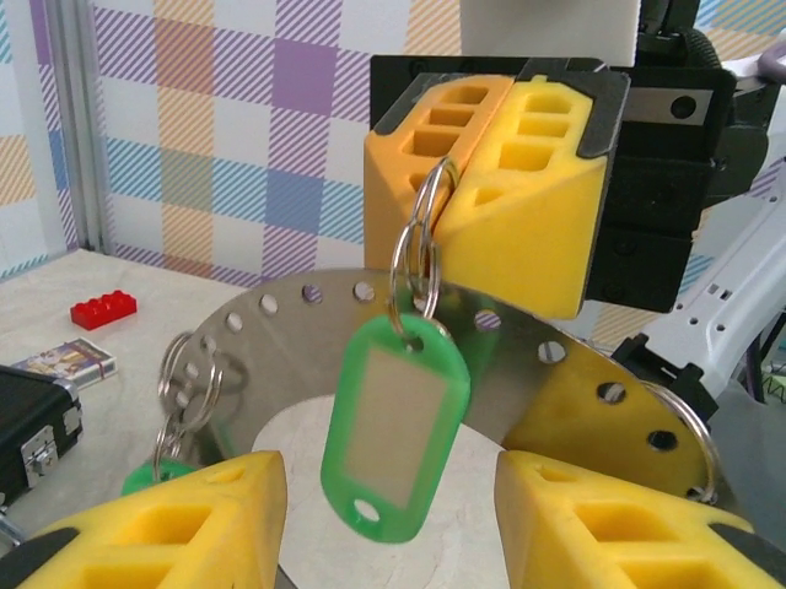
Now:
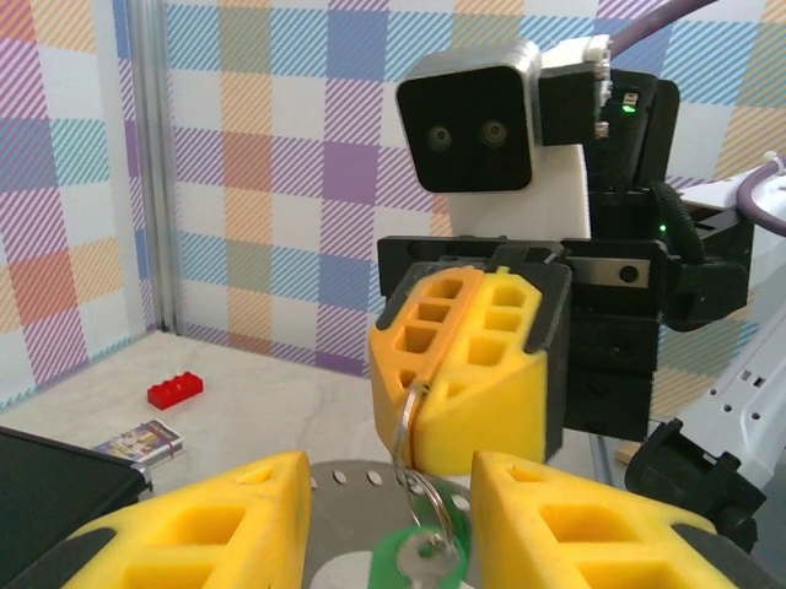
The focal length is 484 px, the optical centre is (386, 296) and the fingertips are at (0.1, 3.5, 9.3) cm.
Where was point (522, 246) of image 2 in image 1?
[559, 59]
